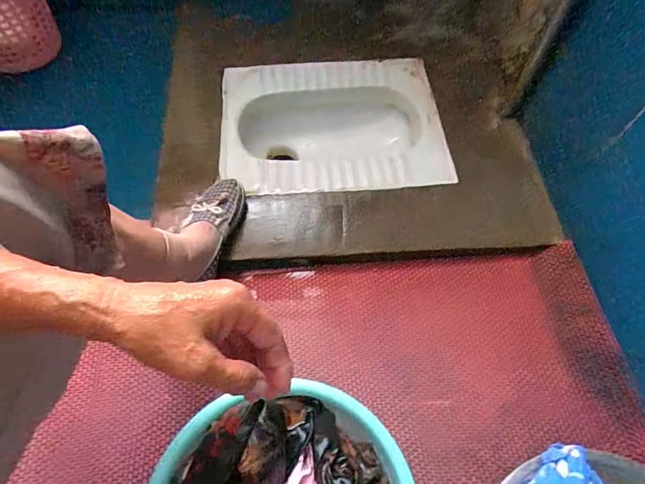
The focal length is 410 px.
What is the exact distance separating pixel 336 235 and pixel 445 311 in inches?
9.64

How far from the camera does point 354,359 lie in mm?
726

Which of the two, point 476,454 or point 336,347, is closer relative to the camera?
point 476,454

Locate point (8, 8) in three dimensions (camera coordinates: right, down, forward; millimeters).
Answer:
(-332, -246, 436)

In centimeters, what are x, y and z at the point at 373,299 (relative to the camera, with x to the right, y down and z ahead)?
(9.5, 10.6, 76.2)

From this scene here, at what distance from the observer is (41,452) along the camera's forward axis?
2.043 ft

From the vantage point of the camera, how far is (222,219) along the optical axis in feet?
2.387

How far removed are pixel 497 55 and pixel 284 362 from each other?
871mm

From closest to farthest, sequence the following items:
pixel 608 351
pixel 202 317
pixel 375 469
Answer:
1. pixel 202 317
2. pixel 375 469
3. pixel 608 351

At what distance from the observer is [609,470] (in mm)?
545

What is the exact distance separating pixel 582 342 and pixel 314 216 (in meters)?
0.524

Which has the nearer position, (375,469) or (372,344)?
(375,469)

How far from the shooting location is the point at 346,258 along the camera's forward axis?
0.786 metres

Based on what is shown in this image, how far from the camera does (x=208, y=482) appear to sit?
49.8cm

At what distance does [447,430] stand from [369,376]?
0.483ft

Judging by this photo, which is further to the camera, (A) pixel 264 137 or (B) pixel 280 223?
(A) pixel 264 137

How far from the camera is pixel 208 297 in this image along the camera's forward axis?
10.88 inches

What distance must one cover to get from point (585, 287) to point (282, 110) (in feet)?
2.462

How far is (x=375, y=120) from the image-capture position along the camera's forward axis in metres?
1.003

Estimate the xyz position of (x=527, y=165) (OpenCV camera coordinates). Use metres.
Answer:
(0.414, -0.155, 0.836)

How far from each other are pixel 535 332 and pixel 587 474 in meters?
0.268

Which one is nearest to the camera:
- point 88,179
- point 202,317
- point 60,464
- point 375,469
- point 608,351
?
point 202,317

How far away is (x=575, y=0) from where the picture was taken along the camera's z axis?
709 millimetres
